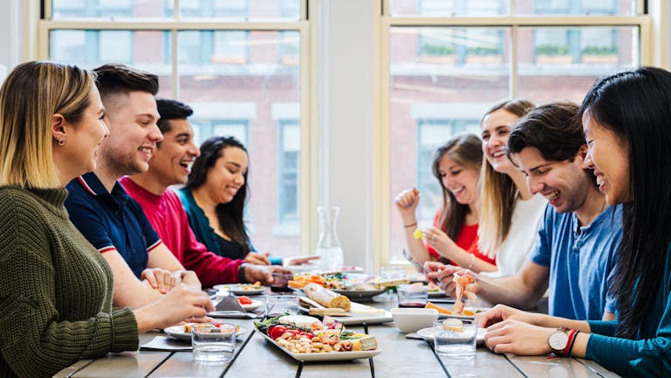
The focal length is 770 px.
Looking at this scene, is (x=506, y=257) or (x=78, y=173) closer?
(x=78, y=173)

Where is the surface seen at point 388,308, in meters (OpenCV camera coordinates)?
(0.17, 0.38, 2.42)

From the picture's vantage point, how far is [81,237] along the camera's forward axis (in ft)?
6.03

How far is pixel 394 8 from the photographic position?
455 cm

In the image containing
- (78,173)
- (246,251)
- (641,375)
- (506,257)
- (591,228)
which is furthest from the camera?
(246,251)

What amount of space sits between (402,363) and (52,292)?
0.76 m

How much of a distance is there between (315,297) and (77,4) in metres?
3.11

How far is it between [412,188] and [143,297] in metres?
2.36

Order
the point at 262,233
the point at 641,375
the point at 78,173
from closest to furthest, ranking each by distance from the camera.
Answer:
the point at 641,375, the point at 78,173, the point at 262,233

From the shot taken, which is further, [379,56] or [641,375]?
[379,56]

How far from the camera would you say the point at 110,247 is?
7.41ft

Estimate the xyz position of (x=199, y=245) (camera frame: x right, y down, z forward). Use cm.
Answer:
(-64, 26, 359)

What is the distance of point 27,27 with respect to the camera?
4.46m

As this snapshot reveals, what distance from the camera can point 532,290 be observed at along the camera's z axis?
2.73 meters

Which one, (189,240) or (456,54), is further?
(456,54)

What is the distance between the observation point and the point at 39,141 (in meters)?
1.72

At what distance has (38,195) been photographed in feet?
5.65

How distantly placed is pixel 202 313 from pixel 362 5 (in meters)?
2.90

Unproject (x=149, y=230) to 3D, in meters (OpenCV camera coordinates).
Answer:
(-0.68, 0.15, 2.82)

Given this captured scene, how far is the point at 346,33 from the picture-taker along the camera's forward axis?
14.4 ft

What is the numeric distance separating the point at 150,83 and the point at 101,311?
1.15 m

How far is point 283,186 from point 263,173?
0.48ft

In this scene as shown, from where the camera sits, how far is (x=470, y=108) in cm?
458
